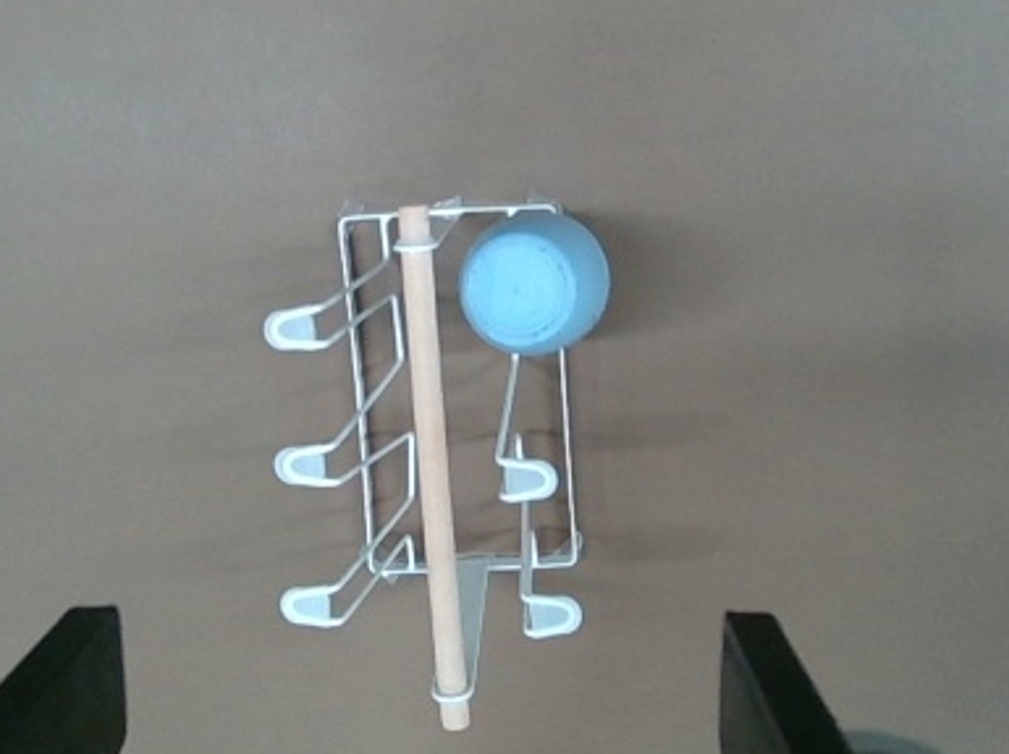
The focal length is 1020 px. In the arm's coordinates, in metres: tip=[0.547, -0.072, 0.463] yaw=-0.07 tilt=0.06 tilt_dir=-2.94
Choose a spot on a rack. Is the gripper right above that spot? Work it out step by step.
Rack: at (428, 448)
Spot straight below the gripper: (505, 352)
Offset right in the picture ≈ -0.035 m
Offset up in the picture ≈ -0.042 m
Picture right, in the arm's axes = (cos(yaw), sin(yaw)) = (cos(-0.07), sin(-0.07)) = (0.998, -0.070)
Picture up, in the arm's axes = (-sin(yaw), cos(yaw)) = (0.070, 0.998)
Move = offset right * picture right + offset up * picture up = -0.035 * (0.998, -0.070) + (-0.042) * (0.070, 0.998) = (-0.038, -0.039) m
Goal = tip + move = (0.547, -0.072) + (-0.038, -0.039) = (0.509, -0.111) m
Distance to move = sqrt((-0.038)^2 + (-0.039)^2) = 0.054 m
Lined up (within 0.02 m)? 0.054 >= 0.02, so no
